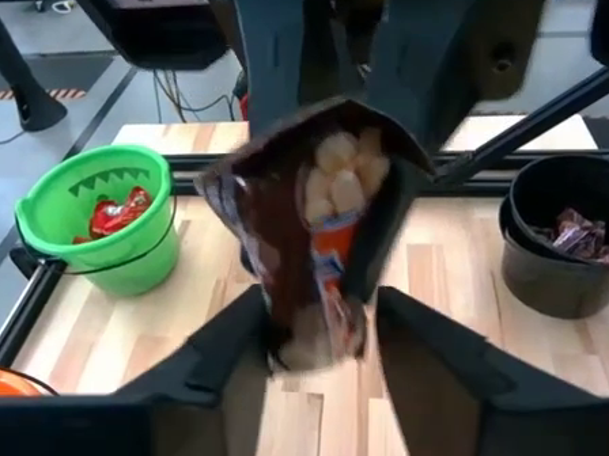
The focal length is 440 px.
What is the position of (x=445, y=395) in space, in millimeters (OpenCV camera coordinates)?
(23, 27, 72)

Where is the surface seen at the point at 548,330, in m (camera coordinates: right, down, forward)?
(0.255, 0.108, 0.471)

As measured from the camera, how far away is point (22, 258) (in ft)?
1.88

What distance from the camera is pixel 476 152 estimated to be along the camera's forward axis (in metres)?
0.56

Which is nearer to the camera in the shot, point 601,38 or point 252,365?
point 252,365

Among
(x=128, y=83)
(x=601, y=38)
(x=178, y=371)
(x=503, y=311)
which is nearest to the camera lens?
(x=178, y=371)

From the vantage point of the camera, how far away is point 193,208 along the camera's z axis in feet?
2.10

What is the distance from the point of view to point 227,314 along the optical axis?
0.285 ft

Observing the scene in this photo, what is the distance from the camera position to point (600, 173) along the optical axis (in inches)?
18.51

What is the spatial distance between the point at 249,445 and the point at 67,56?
3513mm

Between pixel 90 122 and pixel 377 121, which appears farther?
pixel 90 122

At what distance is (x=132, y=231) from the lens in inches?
17.21

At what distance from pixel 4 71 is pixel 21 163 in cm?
48.2

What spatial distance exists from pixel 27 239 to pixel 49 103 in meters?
2.35

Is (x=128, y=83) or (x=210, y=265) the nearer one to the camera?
(x=210, y=265)

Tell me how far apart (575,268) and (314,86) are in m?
0.38

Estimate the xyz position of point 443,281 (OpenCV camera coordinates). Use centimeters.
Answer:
(16.2, 6.3, 52.3)

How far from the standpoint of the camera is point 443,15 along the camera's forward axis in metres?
0.08

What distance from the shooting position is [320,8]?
0.324 ft

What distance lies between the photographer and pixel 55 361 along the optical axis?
1.605ft

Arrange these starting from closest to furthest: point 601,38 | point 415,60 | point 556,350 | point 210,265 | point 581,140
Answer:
point 415,60 → point 601,38 → point 556,350 → point 210,265 → point 581,140

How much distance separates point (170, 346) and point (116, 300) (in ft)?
0.35

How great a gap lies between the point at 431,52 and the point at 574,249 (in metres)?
0.47
